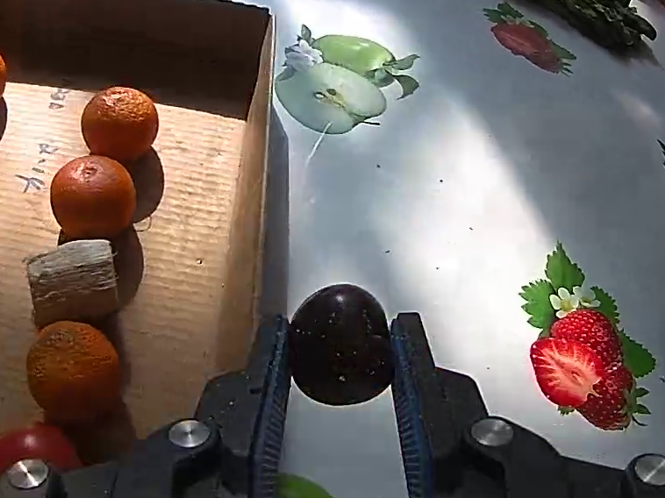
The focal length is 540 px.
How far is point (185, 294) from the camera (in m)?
0.191
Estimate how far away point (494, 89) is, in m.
0.328
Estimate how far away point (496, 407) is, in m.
0.193
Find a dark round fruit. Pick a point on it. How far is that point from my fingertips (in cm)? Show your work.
Where the fingertips would meet: at (340, 328), depth ≈ 13.1 cm
Dark round fruit: at (340, 343), depth ≈ 11.4 cm
Ahead = object depth - fingertip depth = 11.4 - 13.1 = -1.7 cm
Right of the fingertips ≈ 0.0 cm
Down from the fingertips ≈ -0.1 cm
Total distance = sqrt(ahead^2 + right^2 + down^2) = sqrt((-1.7)^2 + 0.0^2 + (-0.1)^2) = 1.7 cm
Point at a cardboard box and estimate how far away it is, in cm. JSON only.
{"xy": [67, 39], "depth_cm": 25.3}
